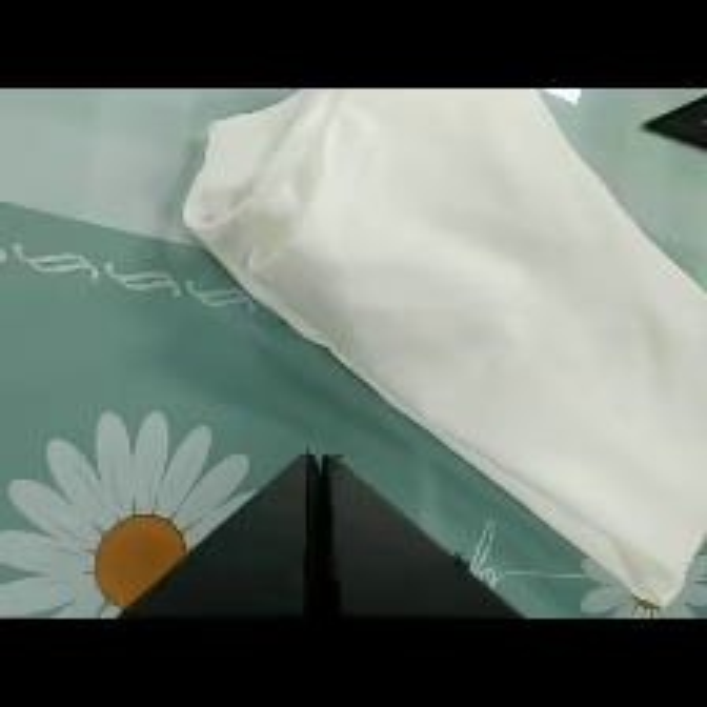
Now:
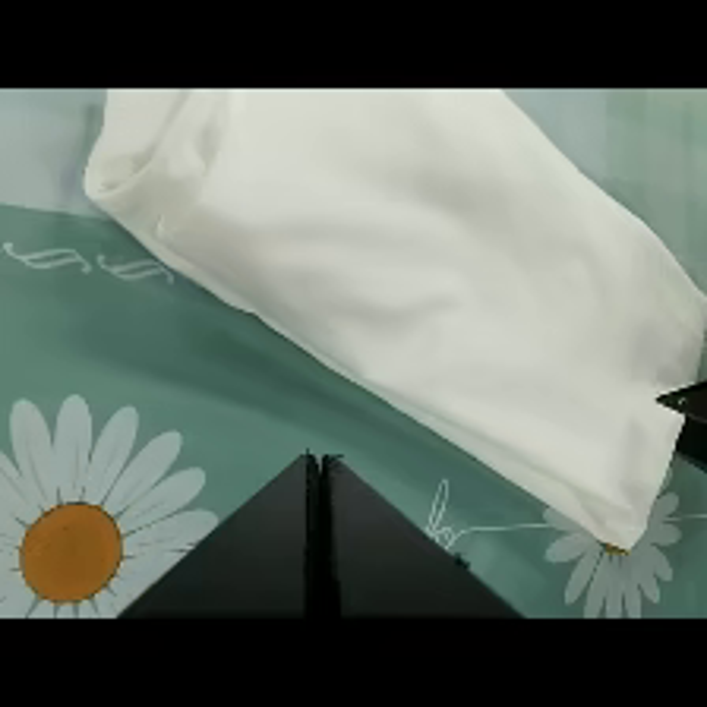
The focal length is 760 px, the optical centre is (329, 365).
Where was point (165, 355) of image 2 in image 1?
[242, 380]
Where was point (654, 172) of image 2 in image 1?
out of view
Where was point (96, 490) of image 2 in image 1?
[167, 504]
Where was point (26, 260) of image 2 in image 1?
[123, 280]
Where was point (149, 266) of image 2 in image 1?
[234, 295]
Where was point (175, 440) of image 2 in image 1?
[242, 463]
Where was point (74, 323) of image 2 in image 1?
[162, 344]
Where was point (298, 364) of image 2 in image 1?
[362, 399]
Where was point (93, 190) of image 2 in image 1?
[192, 220]
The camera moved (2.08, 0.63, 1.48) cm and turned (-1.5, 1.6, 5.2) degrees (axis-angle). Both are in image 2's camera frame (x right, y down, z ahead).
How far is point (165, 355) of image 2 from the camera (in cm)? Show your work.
Match in image 1: (242, 380)
Lens distortion: small
With the camera's turn undone = (242, 380) rotated by (1.5, -1.6, -5.2) degrees = (221, 369)
Disparity in x = 221 − 165 = 56 px
Pixels from centre = 221 − 329 = -108 px
Depth = (focal length × move right − pixels from centre × move ahead) ÷ disparity = (760 × 2.08 − (-108) × 1.48) ÷ 56 = (1580.8 − (-159.84)) ÷ 56 = 1740.64 ÷ 56 = 31.1 cm
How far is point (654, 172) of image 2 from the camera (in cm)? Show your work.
Match in image 1: out of view, so can't triangulate
Depth by eye ≈ 49.9 cm
